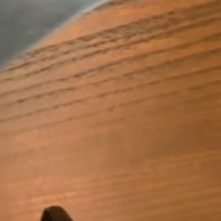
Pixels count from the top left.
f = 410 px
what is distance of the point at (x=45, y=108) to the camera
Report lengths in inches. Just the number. 5.5
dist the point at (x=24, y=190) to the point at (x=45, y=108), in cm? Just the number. 5.1
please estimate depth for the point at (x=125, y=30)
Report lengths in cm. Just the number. 12.4
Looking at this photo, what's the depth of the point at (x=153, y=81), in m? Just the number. 0.145
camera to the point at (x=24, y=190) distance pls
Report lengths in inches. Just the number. 6.9
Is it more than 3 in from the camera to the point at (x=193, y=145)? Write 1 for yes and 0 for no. 1
